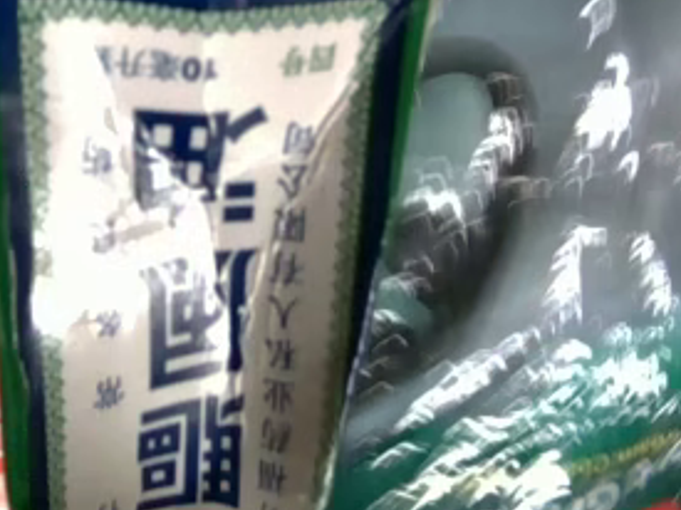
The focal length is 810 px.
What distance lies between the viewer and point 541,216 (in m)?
0.145

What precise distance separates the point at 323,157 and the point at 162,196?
1.3 cm

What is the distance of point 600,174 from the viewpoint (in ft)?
0.484

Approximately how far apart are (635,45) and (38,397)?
116 millimetres

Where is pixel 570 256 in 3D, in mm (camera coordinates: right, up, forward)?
(39, 0, 150)

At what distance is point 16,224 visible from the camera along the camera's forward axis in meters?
0.057

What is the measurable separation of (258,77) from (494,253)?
0.298 feet

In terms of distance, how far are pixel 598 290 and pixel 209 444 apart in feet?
0.347

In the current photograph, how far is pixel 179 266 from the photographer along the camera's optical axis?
61mm

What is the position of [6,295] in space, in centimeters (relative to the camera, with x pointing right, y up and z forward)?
(-2.5, -0.3, 5.8)

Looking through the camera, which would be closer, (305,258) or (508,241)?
(305,258)

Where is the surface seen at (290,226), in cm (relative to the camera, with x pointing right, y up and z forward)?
(-0.4, 0.2, 6.5)

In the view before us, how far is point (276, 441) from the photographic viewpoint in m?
0.069

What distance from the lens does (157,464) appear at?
0.064 metres

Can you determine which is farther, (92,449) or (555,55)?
(555,55)

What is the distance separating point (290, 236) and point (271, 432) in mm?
17

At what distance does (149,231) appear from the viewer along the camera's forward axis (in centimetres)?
6.0

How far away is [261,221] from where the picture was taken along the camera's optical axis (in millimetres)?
63

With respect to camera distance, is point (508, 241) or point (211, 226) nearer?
point (211, 226)

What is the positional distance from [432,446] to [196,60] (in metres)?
0.110

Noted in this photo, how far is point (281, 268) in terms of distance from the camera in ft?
0.214
